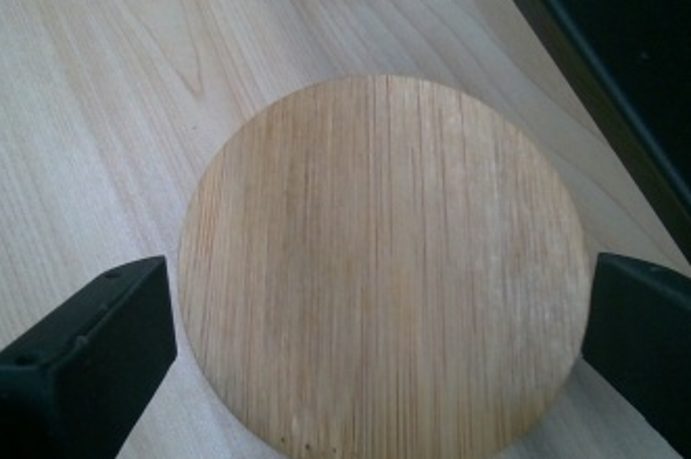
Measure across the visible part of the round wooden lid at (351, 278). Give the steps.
Real size ≈ 6.7 cm
Edges: (180, 278), (589, 278)
Size in pixels = 589 − 180 = 409 px
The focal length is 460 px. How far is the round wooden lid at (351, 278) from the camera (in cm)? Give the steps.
Depth = focal length × real size ÷ size in pixels = 460 × 6.7 ÷ 409 = 7.5 cm
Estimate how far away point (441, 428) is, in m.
0.068
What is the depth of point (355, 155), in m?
0.078
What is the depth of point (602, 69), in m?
0.157
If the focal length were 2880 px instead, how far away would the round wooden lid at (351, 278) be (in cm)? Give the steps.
Depth = focal length × real size ÷ size in pixels = 2880 × 6.7 ÷ 409 = 47.2 cm
